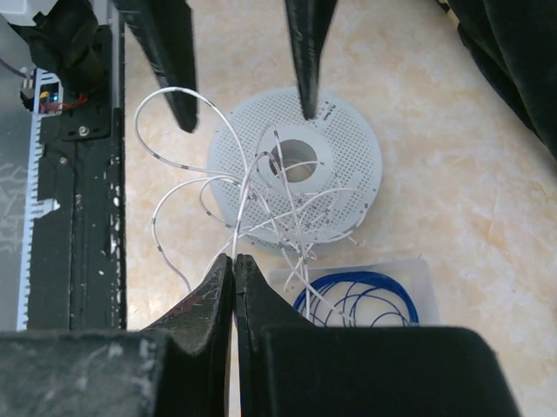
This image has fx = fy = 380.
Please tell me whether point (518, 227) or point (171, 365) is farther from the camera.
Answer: It would be point (518, 227).
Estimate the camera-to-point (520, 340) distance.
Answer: 44.0 centimeters or so.
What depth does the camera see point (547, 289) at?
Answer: 45.9 centimeters or so.
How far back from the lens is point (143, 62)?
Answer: Point (143, 62) sits about 55.8 centimeters away.
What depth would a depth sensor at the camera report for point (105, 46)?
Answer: Estimated at 55.8 centimeters.
